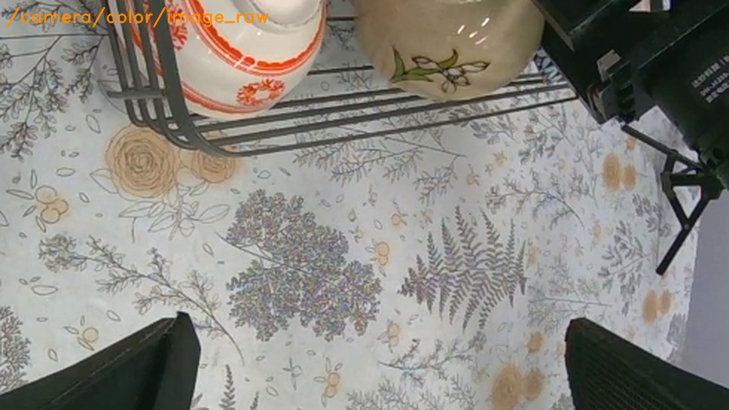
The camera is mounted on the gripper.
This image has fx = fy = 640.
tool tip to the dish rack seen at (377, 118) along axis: 11 inches
